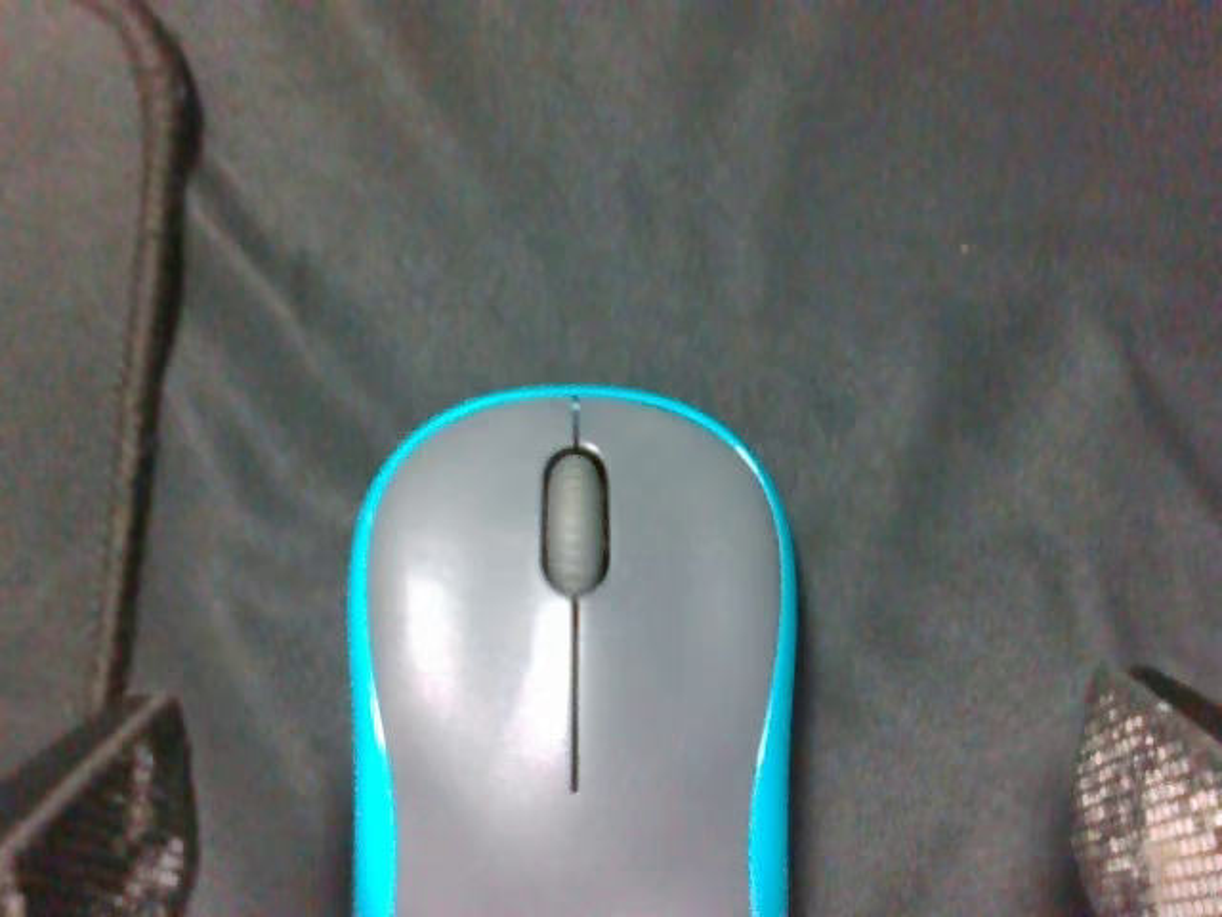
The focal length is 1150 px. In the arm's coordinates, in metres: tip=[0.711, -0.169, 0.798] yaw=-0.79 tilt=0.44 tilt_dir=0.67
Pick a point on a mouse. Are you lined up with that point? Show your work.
Mouse: pixel (575, 581)
Spot straight below the gripper: (643, 743)
Gap right in the picture ~ -0.007 m
Gap up in the picture ~ 0.017 m
Picture right, in the arm's axes = (cos(yaw), sin(yaw)) = (cos(-0.79), sin(-0.79)) = (0.704, -0.710)
Picture up, in the arm's axes = (-sin(yaw), cos(yaw)) = (0.710, 0.704)
Move = gap right * picture right + gap up * picture up = -0.007 * (0.704, -0.710) + 0.017 * (0.710, 0.704) = (0.007, 0.017) m
Target = tip + move = (0.711, -0.169) + (0.007, 0.017) = (0.718, -0.152) m
Distance to move = sqrt(0.007**2 + 0.017**2) = 0.018 m
Lined up (within 0.02 m)? 0.018 < 0.02, so yes
